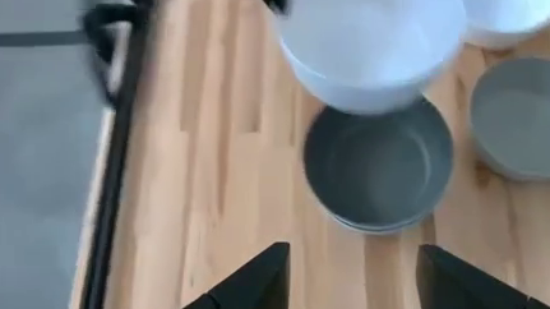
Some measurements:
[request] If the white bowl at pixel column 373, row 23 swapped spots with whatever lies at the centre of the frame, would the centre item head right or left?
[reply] Right.
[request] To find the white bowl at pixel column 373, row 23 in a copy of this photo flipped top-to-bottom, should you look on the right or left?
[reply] Right.
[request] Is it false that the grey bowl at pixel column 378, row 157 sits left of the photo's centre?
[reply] Yes.
